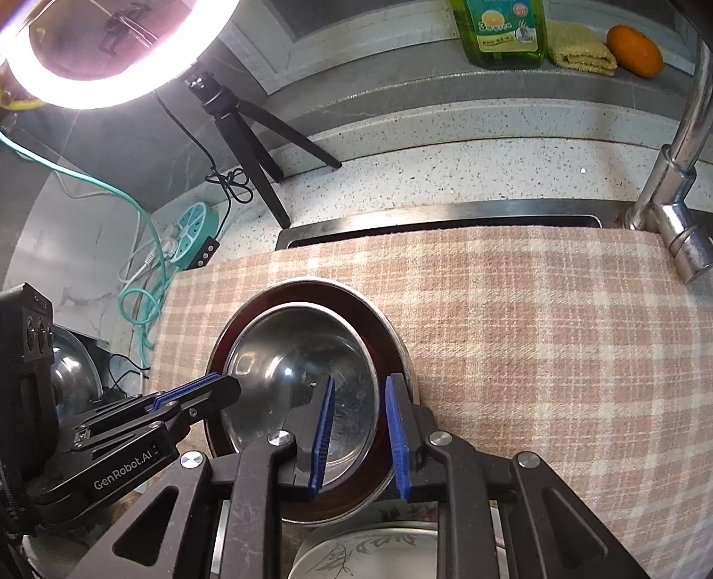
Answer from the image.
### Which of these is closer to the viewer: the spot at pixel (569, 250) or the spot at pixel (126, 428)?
spot at pixel (126, 428)

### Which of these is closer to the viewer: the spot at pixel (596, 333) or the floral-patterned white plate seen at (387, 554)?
floral-patterned white plate seen at (387, 554)

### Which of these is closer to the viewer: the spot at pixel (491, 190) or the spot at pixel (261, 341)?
spot at pixel (261, 341)

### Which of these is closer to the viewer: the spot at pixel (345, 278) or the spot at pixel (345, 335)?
spot at pixel (345, 335)

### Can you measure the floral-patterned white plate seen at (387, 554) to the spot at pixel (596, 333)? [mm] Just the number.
201

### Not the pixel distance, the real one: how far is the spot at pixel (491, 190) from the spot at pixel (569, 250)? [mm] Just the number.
111

